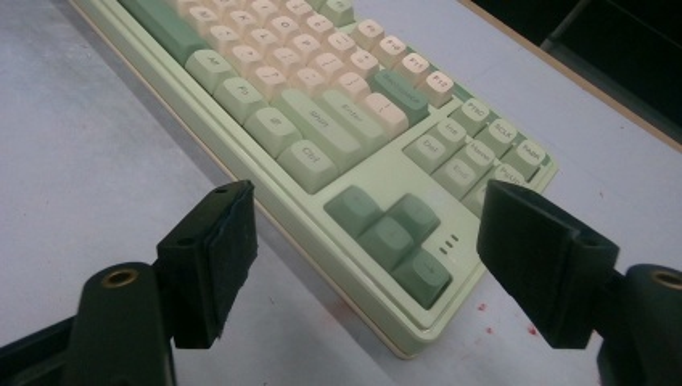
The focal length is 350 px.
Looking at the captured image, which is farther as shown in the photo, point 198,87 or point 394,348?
point 198,87

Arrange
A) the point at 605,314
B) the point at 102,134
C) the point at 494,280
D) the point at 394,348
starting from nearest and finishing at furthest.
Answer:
the point at 605,314 < the point at 394,348 < the point at 102,134 < the point at 494,280

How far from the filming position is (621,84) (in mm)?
1337

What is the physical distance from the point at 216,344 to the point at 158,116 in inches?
4.56

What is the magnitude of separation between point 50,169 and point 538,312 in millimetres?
179

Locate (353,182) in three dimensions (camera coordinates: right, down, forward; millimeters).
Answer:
(6, -5, 158)

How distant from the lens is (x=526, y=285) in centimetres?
8.4

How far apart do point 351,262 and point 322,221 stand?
0.020 meters

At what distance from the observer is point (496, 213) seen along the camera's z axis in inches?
3.73

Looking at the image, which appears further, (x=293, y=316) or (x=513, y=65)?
(x=513, y=65)

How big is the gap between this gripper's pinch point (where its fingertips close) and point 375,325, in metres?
0.054

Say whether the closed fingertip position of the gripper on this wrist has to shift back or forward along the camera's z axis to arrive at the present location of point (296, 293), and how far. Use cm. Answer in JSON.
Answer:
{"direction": "forward", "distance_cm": 3.1}

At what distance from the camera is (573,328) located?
74mm

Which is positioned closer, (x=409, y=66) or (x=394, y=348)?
(x=394, y=348)

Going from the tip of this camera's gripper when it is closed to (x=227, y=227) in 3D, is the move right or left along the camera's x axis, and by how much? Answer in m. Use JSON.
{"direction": "left", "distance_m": 0.034}

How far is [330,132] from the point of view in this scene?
163 mm

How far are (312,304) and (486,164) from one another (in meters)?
0.110

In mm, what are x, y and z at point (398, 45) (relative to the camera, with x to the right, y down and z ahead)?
(36, -91, 215)

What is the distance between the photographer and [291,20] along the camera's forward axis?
0.209 metres

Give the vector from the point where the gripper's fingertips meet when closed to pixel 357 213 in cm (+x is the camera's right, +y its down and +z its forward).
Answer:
(-0.2, 0.2, 2.9)

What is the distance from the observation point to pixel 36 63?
0.561 feet

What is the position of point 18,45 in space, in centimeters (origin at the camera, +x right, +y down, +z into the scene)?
(-16.1, -7.4, 17.4)

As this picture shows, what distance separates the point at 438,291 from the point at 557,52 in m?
1.655

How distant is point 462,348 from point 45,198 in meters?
0.180

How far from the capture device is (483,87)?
30.5cm

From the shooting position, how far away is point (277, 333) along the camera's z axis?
132 mm

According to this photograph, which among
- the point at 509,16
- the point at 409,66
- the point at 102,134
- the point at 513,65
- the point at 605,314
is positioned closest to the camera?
the point at 605,314
